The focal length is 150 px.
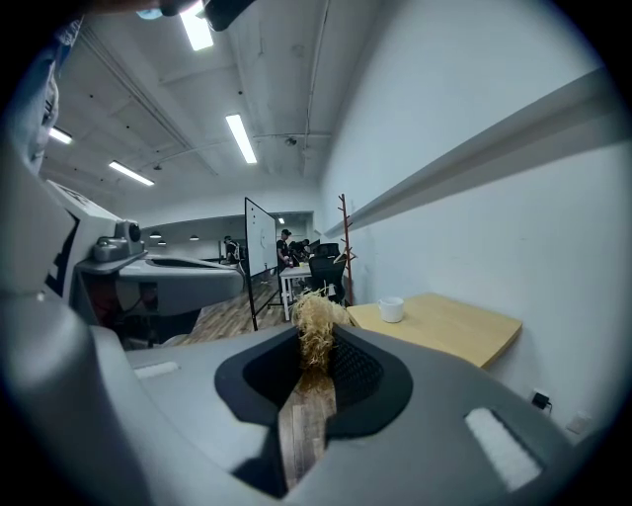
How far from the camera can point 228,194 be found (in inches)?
136.80

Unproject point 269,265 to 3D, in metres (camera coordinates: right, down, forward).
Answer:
(-0.733, 0.209, 2.132)

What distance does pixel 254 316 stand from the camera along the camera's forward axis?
57.11 inches

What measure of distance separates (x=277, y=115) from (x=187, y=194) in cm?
353.3

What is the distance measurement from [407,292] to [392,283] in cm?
19.8

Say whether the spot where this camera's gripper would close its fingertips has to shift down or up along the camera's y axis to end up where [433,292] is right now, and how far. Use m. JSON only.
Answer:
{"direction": "down", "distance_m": 0.207}

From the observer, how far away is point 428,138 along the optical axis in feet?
1.76

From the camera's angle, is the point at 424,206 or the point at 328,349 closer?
the point at 328,349

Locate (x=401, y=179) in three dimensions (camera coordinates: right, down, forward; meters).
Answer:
(0.518, -0.451, 0.812)

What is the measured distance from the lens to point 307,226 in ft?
15.61

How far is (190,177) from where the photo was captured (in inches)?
128.91

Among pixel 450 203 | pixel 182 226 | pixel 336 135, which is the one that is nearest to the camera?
pixel 450 203

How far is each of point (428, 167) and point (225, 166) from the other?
4.19 m

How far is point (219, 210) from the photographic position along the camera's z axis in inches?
136.07

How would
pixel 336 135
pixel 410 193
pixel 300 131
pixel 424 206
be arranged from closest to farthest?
1. pixel 424 206
2. pixel 410 193
3. pixel 336 135
4. pixel 300 131

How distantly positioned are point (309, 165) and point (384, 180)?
2761mm

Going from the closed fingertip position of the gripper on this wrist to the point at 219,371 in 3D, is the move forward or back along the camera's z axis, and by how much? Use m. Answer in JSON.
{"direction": "back", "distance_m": 0.061}

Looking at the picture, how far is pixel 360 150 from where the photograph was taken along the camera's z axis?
1275 millimetres

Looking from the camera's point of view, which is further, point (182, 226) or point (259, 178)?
point (182, 226)

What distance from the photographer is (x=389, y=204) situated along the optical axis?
1190 mm

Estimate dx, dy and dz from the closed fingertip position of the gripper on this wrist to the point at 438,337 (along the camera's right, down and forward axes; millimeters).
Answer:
(435, 254, 294)

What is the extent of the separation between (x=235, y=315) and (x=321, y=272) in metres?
1.79

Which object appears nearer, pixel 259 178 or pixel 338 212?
pixel 338 212

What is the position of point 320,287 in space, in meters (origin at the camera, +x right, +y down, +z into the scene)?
(0.021, 0.450, 1.837)

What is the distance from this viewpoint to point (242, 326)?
189.3 centimetres

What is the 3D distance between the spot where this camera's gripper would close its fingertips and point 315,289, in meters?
1.78

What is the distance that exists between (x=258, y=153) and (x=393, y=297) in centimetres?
355.2
